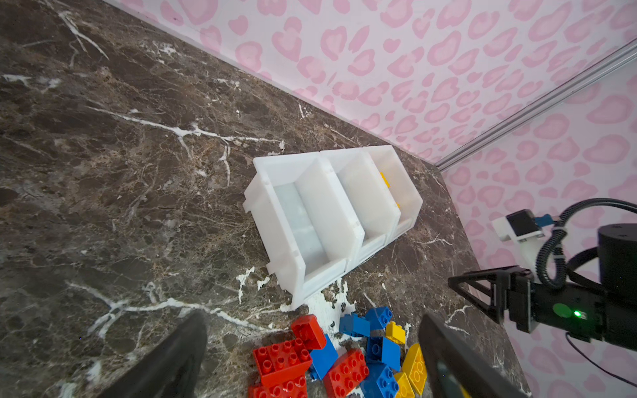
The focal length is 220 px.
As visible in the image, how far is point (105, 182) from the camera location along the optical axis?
0.826 ft

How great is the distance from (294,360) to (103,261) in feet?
0.722

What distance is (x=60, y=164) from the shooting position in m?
0.237

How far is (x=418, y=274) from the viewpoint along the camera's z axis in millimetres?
503

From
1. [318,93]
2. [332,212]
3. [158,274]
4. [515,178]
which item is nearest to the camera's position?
[158,274]

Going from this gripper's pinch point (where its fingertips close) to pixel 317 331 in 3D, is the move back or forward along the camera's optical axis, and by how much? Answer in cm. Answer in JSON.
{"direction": "forward", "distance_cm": 17.3}

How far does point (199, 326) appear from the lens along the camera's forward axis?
3.47 inches

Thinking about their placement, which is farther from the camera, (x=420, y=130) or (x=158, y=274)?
(x=420, y=130)

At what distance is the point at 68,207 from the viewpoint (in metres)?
0.226

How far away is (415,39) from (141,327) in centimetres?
65.9

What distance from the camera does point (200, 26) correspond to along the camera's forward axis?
1.403 ft

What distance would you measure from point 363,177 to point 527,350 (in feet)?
2.209

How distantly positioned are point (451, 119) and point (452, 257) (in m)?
0.399

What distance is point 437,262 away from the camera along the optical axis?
56.7cm

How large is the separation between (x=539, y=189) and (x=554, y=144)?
128mm

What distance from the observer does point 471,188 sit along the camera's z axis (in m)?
0.809

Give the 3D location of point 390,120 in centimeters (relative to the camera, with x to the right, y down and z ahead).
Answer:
(24.0, -22.0, 67.7)

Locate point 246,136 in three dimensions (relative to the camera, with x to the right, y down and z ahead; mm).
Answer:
(-115, -101, 393)

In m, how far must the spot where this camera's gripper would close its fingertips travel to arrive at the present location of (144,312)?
0.219

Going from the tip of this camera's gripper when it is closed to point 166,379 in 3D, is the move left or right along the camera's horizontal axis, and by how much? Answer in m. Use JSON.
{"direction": "left", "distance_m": 0.045}

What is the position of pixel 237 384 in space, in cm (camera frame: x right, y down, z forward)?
(-8.0, 18.8, 24.0)

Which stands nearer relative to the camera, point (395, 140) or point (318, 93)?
point (318, 93)

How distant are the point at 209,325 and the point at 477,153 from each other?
954 millimetres

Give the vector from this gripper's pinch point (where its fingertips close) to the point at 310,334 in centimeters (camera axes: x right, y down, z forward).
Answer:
(-0.1, 10.8, 18.2)

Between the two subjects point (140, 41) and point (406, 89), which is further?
point (406, 89)

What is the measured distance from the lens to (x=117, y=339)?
20.6 centimetres

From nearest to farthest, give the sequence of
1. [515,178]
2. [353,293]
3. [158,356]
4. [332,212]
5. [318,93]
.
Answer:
[158,356] < [332,212] < [353,293] < [318,93] < [515,178]
